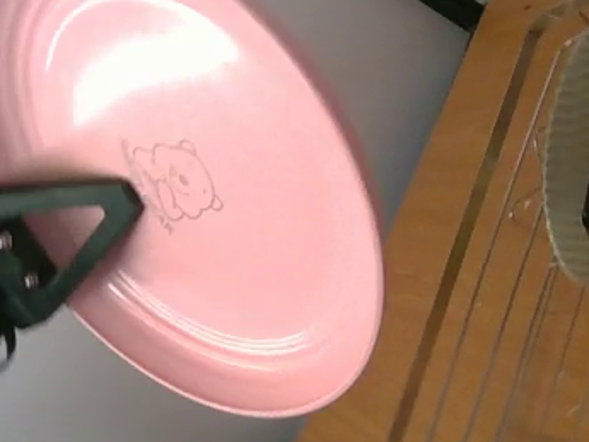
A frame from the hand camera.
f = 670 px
**Please tell me the depth of point 46,292 as seen from the camera. [meters] Format: JSON**
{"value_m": 0.291}

**Please tell me the depth of point 410,111 as seen from the camera. [meters] Format: JSON**
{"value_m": 0.941}

**Please tell me the depth of point 408,36 as seen from the camera. [meters] Format: JSON**
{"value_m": 0.931}

**Please tell me the depth of point 403,40 as seen from the camera. [meters] Format: JSON**
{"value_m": 0.930}

